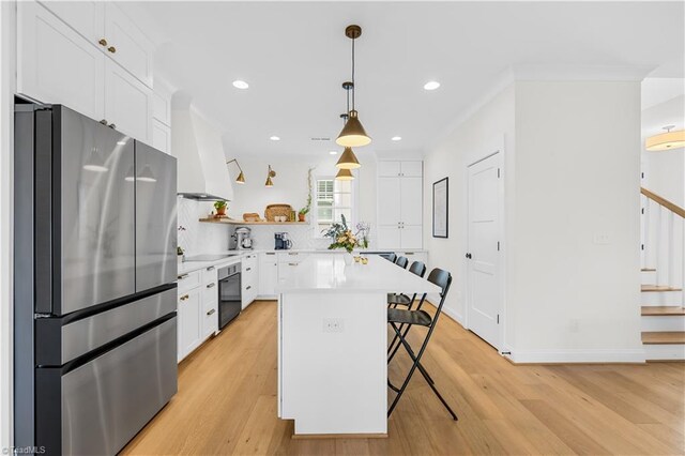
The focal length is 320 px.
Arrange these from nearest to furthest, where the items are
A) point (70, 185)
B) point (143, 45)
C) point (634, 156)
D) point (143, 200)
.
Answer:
point (70, 185) → point (143, 200) → point (143, 45) → point (634, 156)

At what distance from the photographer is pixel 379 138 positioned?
5.10 meters

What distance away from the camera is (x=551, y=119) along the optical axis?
2.98 meters

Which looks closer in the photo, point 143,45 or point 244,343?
point 143,45

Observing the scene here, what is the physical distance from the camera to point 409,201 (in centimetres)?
586

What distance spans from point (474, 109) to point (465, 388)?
2973mm

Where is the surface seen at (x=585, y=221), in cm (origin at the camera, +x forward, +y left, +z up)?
(297, -225, 6)

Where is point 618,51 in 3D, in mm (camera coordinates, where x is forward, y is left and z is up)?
(2639, -2263, 1446)

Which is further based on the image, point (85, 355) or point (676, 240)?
point (676, 240)

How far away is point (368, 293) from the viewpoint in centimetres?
190

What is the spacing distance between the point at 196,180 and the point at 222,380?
220cm

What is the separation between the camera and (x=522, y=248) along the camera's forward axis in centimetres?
296

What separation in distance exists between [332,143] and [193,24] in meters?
3.28

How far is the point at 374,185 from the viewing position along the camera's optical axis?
635 cm

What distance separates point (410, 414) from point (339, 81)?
9.33 feet

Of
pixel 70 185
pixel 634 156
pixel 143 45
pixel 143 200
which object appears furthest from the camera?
pixel 634 156

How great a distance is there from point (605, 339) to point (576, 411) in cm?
118

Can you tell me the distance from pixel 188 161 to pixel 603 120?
424cm

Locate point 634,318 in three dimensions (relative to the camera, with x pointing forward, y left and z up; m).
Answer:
(2.97, -2.69, -0.84)

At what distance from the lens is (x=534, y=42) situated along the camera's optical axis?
8.20 feet

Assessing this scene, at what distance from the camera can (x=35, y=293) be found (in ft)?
4.47

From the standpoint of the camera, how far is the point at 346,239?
298 centimetres
